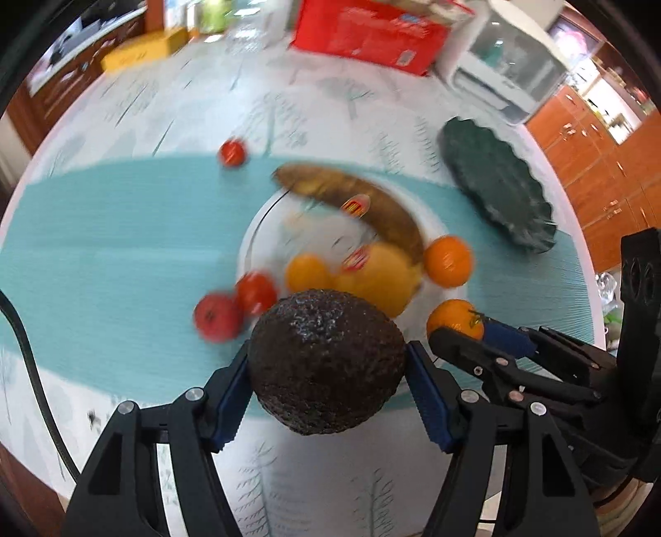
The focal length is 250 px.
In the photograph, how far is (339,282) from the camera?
164 millimetres

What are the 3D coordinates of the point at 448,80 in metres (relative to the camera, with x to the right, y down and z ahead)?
(0.261, -0.435, 0.380)

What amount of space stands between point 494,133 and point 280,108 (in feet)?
1.18

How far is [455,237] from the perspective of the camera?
199 mm

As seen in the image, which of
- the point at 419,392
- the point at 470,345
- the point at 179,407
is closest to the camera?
the point at 179,407

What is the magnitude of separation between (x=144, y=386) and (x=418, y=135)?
1.345ft

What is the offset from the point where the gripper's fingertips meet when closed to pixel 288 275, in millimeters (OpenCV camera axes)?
(-27, -38, 38)

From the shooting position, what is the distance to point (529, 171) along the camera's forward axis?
1.036 feet

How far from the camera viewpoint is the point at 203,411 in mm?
66

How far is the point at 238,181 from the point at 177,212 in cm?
6.3

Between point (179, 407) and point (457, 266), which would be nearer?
point (179, 407)

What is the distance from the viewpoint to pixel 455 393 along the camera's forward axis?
0.07m

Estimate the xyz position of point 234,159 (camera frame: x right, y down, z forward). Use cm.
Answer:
(-8.5, -10.8, 19.8)

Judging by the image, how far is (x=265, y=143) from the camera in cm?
22.9

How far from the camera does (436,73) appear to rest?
0.42 meters

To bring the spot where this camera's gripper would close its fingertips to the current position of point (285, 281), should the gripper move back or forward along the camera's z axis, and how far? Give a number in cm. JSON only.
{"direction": "forward", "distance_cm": 5.8}

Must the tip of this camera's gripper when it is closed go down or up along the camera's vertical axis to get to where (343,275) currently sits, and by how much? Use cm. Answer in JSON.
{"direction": "up", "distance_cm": 3.8}

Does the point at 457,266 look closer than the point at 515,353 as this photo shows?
No

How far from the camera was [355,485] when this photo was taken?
0.15m

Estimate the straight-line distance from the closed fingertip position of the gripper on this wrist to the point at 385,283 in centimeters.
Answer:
5.4

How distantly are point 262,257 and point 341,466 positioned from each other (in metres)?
0.17

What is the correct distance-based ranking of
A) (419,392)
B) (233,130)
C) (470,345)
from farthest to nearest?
(233,130), (470,345), (419,392)

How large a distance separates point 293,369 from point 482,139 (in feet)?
1.39

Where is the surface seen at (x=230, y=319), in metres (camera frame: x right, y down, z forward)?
(-0.060, 0.024, 0.146)

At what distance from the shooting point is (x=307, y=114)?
25.8 cm

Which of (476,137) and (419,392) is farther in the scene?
(476,137)

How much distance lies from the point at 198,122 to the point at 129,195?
117 mm
